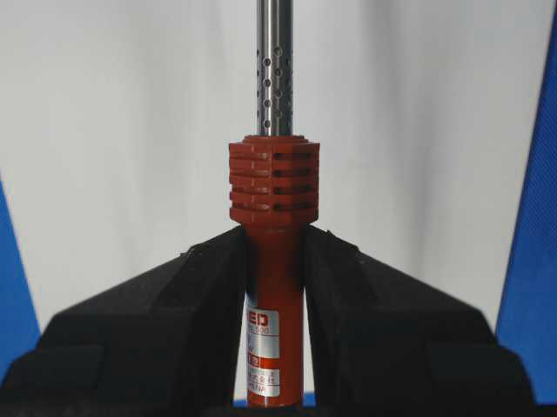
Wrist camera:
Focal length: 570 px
Query: What's the distance from my viewpoint to the soldering iron at (271, 261)? In cm, please.
Result: The soldering iron at (271, 261) is at a depth of 15 centimeters.
Query: is the camera less than 10 centimeters away from pixel (390, 111)
Result: No
Query: How far does pixel (63, 206) lie from the point of view of this shot? In cm, please.
Result: The estimated depth of pixel (63, 206) from the camera is 24 centimeters.
Query: quick check: pixel (264, 155) or pixel (551, 229) closer to cam?
Result: Of pixel (264, 155) and pixel (551, 229), the one in front from the camera's view is pixel (264, 155).
Query: Does pixel (25, 26) appear closer to the camera than pixel (379, 143) in this picture?
Result: Yes
Query: In this picture, how far from the camera is pixel (478, 125)? In cm, please.
Result: The camera sees pixel (478, 125) at a depth of 24 centimeters.
